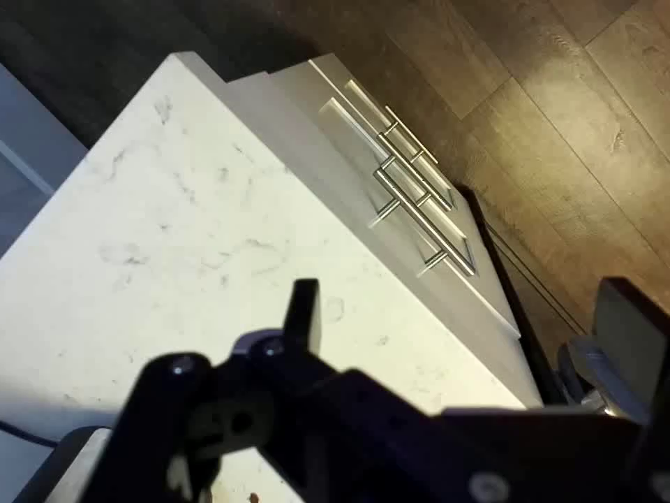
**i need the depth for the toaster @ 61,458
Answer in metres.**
~0.440m.

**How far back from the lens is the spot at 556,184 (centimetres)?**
~128.7cm.

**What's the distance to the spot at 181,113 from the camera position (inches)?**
~14.6in.

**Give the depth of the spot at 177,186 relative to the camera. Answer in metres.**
~0.393m.

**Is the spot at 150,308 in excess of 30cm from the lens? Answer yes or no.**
Yes.

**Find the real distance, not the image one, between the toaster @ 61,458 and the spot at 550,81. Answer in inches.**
~47.5in.

